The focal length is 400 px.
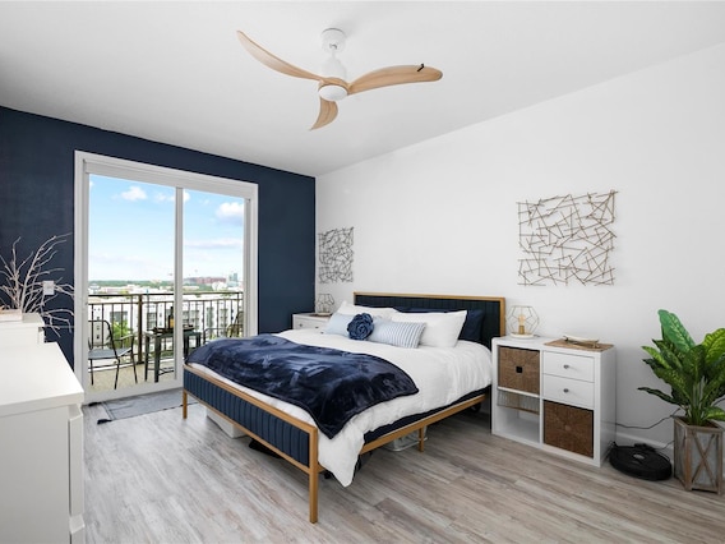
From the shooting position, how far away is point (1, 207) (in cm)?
354

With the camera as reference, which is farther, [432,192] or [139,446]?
[432,192]

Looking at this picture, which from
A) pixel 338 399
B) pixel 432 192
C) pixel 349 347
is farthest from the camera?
pixel 432 192

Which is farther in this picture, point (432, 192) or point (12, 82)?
point (432, 192)

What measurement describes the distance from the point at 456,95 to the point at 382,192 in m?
1.77

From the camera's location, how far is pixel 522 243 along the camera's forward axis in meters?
3.60

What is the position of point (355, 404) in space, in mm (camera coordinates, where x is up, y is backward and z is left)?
(-742, -2262, 39)

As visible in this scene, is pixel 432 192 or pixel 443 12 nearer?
pixel 443 12

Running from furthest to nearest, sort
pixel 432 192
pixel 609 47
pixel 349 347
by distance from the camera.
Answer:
pixel 432 192
pixel 349 347
pixel 609 47

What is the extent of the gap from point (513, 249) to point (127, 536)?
11.2ft

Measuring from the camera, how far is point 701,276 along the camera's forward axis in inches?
105

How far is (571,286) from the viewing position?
10.8 ft

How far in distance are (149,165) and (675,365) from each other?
16.2 feet

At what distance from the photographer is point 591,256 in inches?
125

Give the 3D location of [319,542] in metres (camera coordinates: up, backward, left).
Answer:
(-1.31, -1.95, 0.21)

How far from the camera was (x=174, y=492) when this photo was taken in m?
2.40

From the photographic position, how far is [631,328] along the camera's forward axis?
2964 mm

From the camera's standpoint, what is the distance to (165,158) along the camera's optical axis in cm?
448

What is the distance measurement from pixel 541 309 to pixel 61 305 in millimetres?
4423

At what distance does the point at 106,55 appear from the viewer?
2.71m

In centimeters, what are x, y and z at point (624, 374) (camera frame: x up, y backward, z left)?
(-76, -299, -195)

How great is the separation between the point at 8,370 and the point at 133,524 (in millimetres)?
1381

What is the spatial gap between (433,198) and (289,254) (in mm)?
2244
